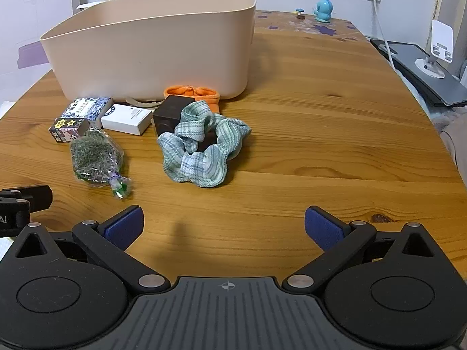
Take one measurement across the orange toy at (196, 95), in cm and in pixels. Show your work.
Actual size ≈ 6.2 cm
Edges: (168, 87), (218, 102)
Size in pixels = √((218 - 168)² + (102 - 87)²) = 52 px
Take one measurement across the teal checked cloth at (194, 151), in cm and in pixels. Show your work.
Actual size ≈ 7.6 cm
Edges: (178, 181), (216, 113)
Size in pixels = √((216 - 178)² + (181 - 113)²) = 78 px
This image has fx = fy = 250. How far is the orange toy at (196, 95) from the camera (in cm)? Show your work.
Distance = focal length × actual size / size in pixels = 250 × 6.2 / 52 = 29.8 cm
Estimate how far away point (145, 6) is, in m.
0.391
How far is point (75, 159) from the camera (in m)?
0.215
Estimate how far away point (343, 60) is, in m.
0.417
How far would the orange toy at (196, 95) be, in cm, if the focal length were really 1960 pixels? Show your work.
Distance = focal length × actual size / size in pixels = 1960 × 6.2 / 52 = 233.7 cm
